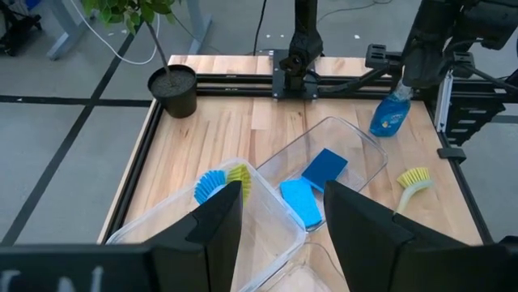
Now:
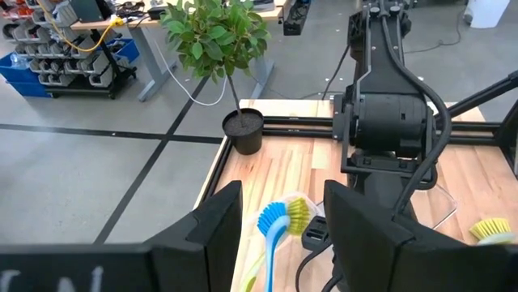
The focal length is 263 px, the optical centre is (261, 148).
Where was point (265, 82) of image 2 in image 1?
[202, 38]
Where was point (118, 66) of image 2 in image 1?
[13, 12]
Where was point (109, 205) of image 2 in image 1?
[26, 184]
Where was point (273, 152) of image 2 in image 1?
[209, 114]
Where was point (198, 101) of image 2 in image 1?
[127, 60]
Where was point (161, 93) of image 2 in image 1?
[78, 50]
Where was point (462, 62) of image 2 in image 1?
[393, 22]
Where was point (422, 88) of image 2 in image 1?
moved
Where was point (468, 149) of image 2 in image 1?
hidden
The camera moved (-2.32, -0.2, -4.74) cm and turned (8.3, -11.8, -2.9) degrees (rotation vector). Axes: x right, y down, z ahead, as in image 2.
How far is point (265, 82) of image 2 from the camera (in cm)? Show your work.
In image 1: (202, 38)
Lens distortion: small
Corrected for the turn = (202, 38) rotated by (-8.3, 11.8, 2.9) degrees = (263, 81)
Shift in x = 263 - 265 = -2 px, too small to triangulate
Depth by eye ≈ 257.5 cm
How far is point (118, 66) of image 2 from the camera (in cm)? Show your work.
In image 1: (13, 12)
Lens distortion: small
Corrected for the turn = (13, 12) rotated by (-8.3, 11.8, 2.9) degrees = (114, 64)
Shift in x = 114 - 118 = -4 px, too small to triangulate
Depth by eye ≈ 288.5 cm
